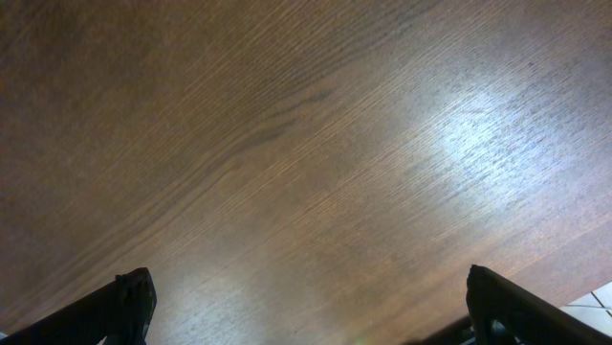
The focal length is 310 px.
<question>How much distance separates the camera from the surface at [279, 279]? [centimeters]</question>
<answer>About 32.1 cm</answer>
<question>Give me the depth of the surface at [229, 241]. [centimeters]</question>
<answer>About 29.8 cm</answer>
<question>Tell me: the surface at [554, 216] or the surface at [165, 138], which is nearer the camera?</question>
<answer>The surface at [165, 138]</answer>
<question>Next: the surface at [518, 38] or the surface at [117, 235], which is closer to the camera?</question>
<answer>The surface at [518, 38]</answer>
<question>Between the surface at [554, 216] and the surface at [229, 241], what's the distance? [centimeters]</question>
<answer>About 32.3 cm</answer>
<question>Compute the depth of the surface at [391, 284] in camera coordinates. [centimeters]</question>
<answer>About 33.3 cm</answer>
